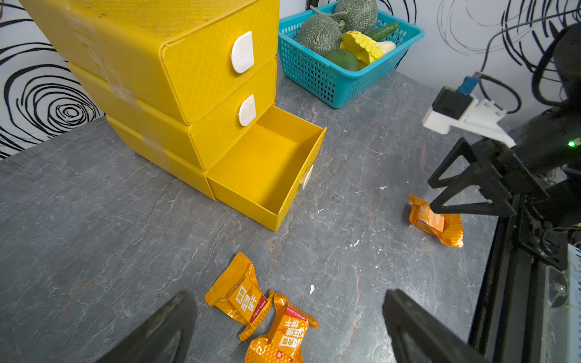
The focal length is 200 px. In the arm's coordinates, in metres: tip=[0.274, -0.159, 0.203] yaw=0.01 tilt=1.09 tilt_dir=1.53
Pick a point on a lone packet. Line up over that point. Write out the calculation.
Lone packet: pixel (437, 224)
Where the gripper would land: (275, 322)
Offset right in the image ~ 0.260 m
Offset up in the image ~ 0.126 m
Image right, in the arm's axes = (cos(yaw), sin(yaw)) = (cos(0.01), sin(0.01)) = (1.000, 0.010)
Image up, in the arm's axes = (-sin(yaw), cos(yaw)) = (-0.010, 1.000)
Move = offset right * image right + offset up * image up = 0.260 * (1.000, 0.010) + 0.126 * (-0.010, 1.000) = (0.259, 0.129) m
New position = tip + move = (0.274, -0.159) + (0.259, 0.129) = (0.533, -0.030) m
Distance to move = sqrt(0.259**2 + 0.129**2) = 0.289 m
Already lined up (within 0.02 m)? 0.289 >= 0.02, so no
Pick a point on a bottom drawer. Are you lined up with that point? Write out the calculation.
Bottom drawer: pixel (267, 169)
Where the gripper would land: (275, 322)
Offset right in the image ~ -0.023 m
Offset up in the image ~ 0.225 m
Image right, in the arm's axes = (cos(yaw), sin(yaw)) = (cos(0.01), sin(0.01)) = (1.000, 0.010)
Image up, in the arm's axes = (-sin(yaw), cos(yaw)) = (-0.010, 1.000)
Move = offset right * image right + offset up * image up = -0.023 * (1.000, 0.010) + 0.225 * (-0.010, 1.000) = (-0.025, 0.225) m
New position = tip + move = (0.274, -0.159) + (-0.025, 0.225) = (0.249, 0.066) m
Distance to move = sqrt((-0.025)**2 + 0.225**2) = 0.226 m
Lined up (within 0.02 m)? 0.226 >= 0.02, so no
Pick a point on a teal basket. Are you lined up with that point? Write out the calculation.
Teal basket: pixel (330, 82)
Where the gripper would land: (275, 322)
Offset right in the image ~ 0.105 m
Offset up in the image ~ 0.416 m
Image right, in the arm's axes = (cos(yaw), sin(yaw)) = (cos(0.01), sin(0.01)) = (1.000, 0.010)
Image up, in the arm's axes = (-sin(yaw), cos(yaw)) = (-0.010, 1.000)
Move = offset right * image right + offset up * image up = 0.105 * (1.000, 0.010) + 0.416 * (-0.010, 1.000) = (0.101, 0.417) m
New position = tip + move = (0.274, -0.159) + (0.101, 0.417) = (0.375, 0.258) m
Distance to move = sqrt(0.101**2 + 0.417**2) = 0.429 m
Lined up (within 0.02 m)? 0.429 >= 0.02, so no
